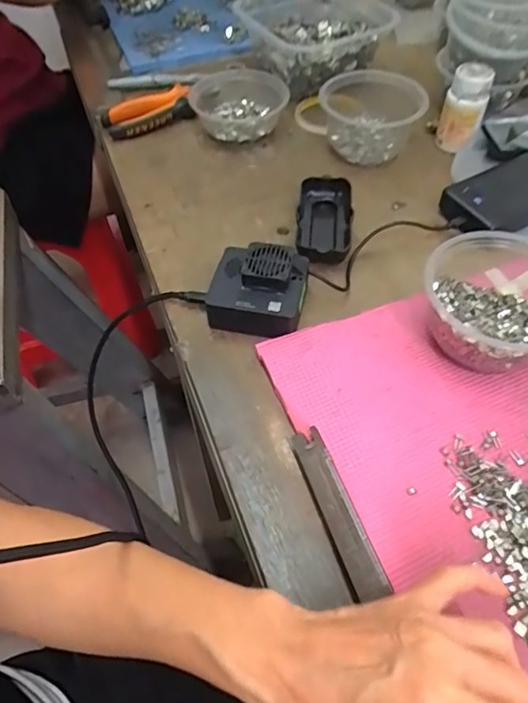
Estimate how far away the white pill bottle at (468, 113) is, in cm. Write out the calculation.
Edge pixels: (480, 62), (450, 153)
Real size ≈ 10.7 cm
Apparent size = √((480 - 450)² + (153 - 62)²) = 96 px
Focal length ≈ 510 px
Distance = focal length · real size / apparent size = 510 · 10.7 / 96 = 56.8 cm
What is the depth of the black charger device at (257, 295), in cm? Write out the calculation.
Edge pixels: (206, 293), (305, 292)
Real size ≈ 8.6 cm
Apparent size = √((305 - 206)² + (293 - 292)²) = 99 px
Distance = focal length · real size / apparent size = 510 · 8.6 / 99 = 44.3 cm
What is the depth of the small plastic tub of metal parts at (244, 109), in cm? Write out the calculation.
Edge pixels: (187, 97), (289, 97)
Real size ≈ 12.4 cm
Apparent size = 289 - 187 = 102 px
Distance = focal length · real size / apparent size = 510 · 12.4 / 102 = 62.0 cm
